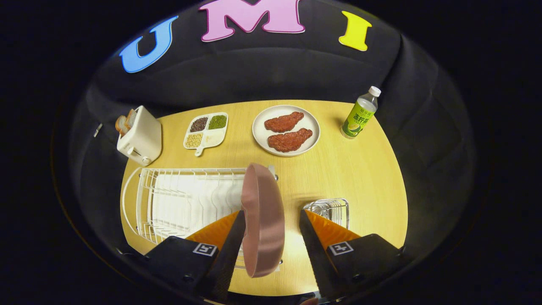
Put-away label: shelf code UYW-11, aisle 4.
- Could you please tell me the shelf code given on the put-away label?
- Shelf code UYW-11
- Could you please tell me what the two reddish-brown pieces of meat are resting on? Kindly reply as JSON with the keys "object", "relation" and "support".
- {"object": "two pieces of meat", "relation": "on", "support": "round white plate"}
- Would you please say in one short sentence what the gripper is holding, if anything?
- The gripper is holding a pinkish-brown, plate-like object on its edge.
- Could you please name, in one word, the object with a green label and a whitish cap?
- Bottle
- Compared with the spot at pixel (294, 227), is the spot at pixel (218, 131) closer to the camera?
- No
